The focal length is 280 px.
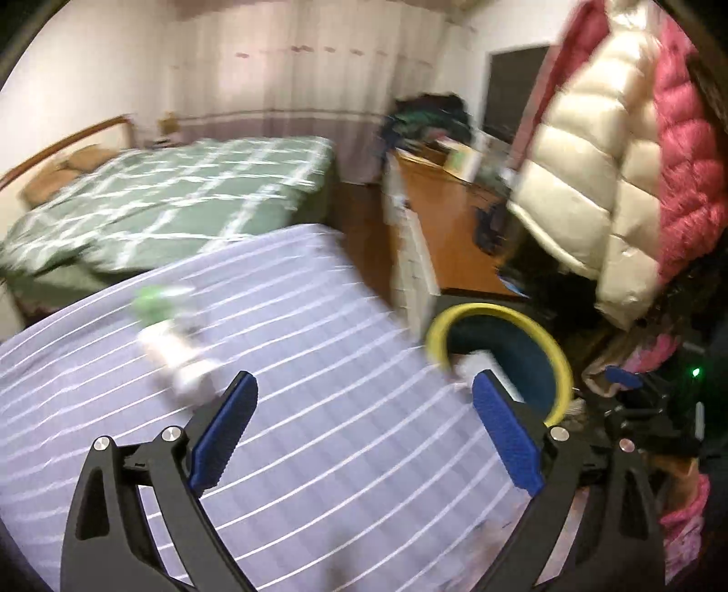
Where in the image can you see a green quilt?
[173,196]

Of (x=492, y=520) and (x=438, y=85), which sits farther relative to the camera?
(x=438, y=85)

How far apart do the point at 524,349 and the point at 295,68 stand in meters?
2.947

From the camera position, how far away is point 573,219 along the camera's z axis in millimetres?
355

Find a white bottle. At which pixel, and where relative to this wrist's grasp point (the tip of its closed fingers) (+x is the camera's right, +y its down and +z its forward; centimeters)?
(182, 360), offset (-14.5, 1.4, 6.0)

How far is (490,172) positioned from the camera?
1.397 meters

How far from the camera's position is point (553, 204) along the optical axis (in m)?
0.397

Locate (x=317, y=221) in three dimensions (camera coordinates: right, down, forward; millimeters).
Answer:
(-233, -420, 1445)

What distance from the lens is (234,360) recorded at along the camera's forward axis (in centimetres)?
25.0

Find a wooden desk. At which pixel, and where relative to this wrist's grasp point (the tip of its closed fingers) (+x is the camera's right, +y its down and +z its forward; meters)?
(455, 228), offset (0.337, -0.290, 0.802)

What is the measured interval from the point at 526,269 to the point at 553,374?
15.08 inches

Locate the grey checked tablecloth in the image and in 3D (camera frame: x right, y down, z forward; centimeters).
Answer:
[319,410], at (-3.6, 9.4, 22.4)

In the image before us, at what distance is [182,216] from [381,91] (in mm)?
2351

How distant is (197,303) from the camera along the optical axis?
0.958ft

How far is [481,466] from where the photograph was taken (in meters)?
0.193

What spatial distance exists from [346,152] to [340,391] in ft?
9.143

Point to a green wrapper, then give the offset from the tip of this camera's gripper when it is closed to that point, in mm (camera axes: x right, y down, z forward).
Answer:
(157, 305), offset (-209, -29, 103)

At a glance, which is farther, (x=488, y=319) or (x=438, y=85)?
(x=438, y=85)

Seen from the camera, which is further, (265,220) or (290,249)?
(265,220)

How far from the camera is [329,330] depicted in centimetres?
29.4

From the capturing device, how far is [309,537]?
143mm

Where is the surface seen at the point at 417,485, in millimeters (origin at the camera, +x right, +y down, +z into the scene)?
(44, 145, 181)
